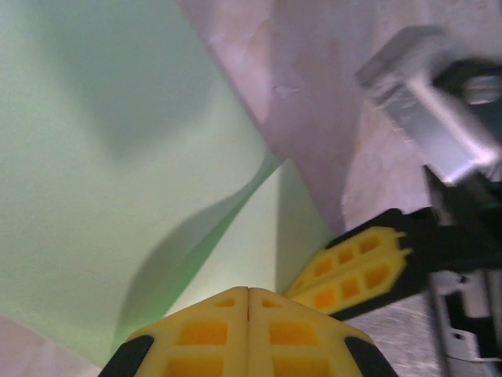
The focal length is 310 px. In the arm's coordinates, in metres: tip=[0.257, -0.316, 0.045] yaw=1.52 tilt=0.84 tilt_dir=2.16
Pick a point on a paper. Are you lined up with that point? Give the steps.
Paper: pixel (103, 157)
Spot straight below the gripper: (196, 283)
Gap right in the image: about -0.033 m
Gap up in the image: about 0.044 m
Image right, in the arm's axes = (cos(yaw), sin(yaw)) = (cos(1.52), sin(1.52)) = (0.051, 0.999)
Image up, in the arm's axes = (-sin(yaw), cos(yaw)) = (-0.999, 0.051)
Move = gap right * image right + gap up * image up = -0.033 * (0.051, 0.999) + 0.044 * (-0.999, 0.051) = (-0.046, -0.031) m
Target = tip + move = (0.257, -0.316) + (-0.046, -0.031) = (0.211, -0.347) m
Length of the move = sqrt((-0.046)^2 + (-0.031)^2) = 0.055 m
Lined up (within 0.02 m)? 0.055 >= 0.02, so no
